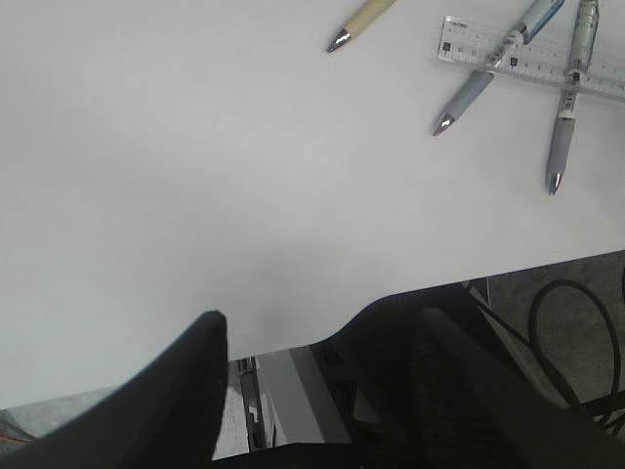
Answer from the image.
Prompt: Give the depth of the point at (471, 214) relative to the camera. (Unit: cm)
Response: Measured from the camera, the point at (471, 214) is 35.5 cm away.

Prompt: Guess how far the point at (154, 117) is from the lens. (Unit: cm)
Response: The estimated depth of the point at (154, 117) from the camera is 30.2 cm.

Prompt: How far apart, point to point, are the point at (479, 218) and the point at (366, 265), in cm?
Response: The real-world distance between the point at (479, 218) and the point at (366, 265) is approximately 9.2 cm.

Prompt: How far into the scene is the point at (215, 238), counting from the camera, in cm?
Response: Looking through the camera, the point at (215, 238) is about 32.0 cm away.

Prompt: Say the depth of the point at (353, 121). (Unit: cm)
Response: The distance between the lens and the point at (353, 121) is 32.7 cm.

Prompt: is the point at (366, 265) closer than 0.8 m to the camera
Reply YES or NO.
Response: YES

